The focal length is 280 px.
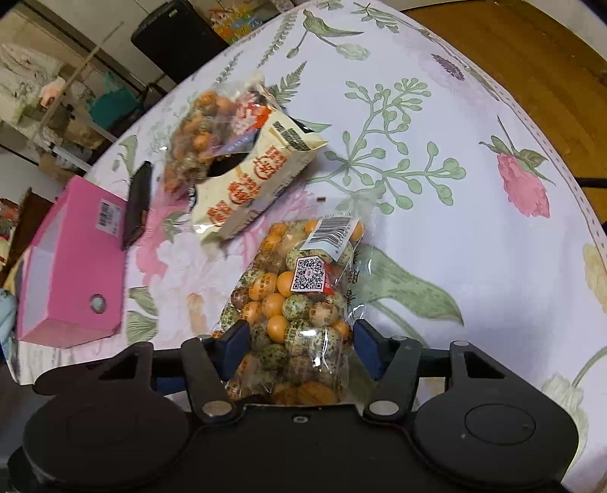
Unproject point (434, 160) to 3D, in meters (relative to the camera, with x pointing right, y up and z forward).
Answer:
(0.104, 0.080, 0.194)

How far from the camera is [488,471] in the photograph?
0.104 ft

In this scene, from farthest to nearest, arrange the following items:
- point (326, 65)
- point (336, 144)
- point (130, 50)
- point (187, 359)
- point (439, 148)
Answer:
point (130, 50), point (326, 65), point (336, 144), point (439, 148), point (187, 359)

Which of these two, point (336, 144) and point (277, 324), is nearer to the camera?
point (277, 324)

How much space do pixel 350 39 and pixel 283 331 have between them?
36.3cm

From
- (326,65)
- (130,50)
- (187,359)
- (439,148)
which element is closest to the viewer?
(187,359)

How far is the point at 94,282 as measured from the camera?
0.281 m

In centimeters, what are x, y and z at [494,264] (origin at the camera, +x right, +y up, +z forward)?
(12.8, -0.1, 15.6)

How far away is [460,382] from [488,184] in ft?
0.565

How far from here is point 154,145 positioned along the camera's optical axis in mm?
399

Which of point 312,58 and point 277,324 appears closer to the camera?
point 277,324

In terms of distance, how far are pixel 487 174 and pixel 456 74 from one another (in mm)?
128

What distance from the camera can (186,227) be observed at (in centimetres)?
29.1

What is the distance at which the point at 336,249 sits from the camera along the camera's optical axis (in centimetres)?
15.4

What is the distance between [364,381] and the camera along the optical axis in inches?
6.50

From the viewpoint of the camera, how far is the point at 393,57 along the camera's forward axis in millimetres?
242

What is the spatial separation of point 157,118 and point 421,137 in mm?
478

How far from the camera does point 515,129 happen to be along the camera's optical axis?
170mm

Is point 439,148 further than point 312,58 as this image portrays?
No

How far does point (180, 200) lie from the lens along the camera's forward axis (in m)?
0.311

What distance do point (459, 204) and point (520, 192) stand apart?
5.4 centimetres

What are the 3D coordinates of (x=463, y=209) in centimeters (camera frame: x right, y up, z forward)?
(11.5, 3.8, 17.5)

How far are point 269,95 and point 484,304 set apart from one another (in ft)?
0.836
